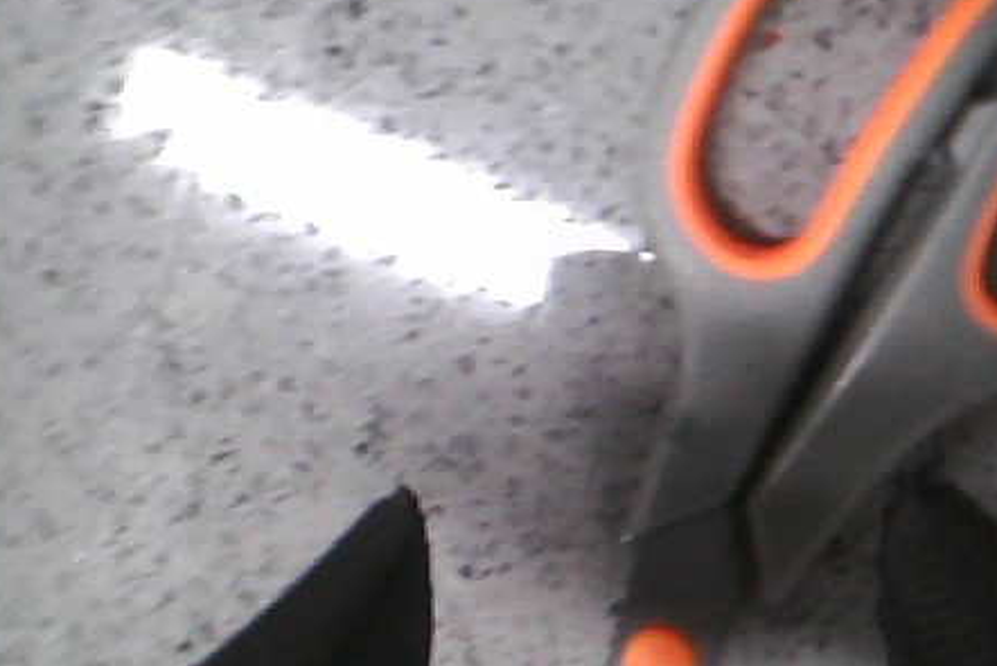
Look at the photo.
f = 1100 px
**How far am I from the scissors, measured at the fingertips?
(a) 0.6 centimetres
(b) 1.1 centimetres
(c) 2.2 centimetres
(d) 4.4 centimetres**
d

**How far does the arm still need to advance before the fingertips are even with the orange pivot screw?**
2.0 centimetres

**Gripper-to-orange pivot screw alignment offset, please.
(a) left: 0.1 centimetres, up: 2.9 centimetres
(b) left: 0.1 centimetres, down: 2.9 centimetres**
b

